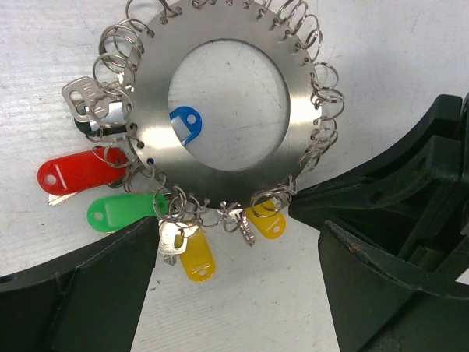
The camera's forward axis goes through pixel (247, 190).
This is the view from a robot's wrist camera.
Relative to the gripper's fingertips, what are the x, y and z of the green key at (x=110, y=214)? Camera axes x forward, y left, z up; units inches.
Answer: (1.6, 3.2, 0.1)
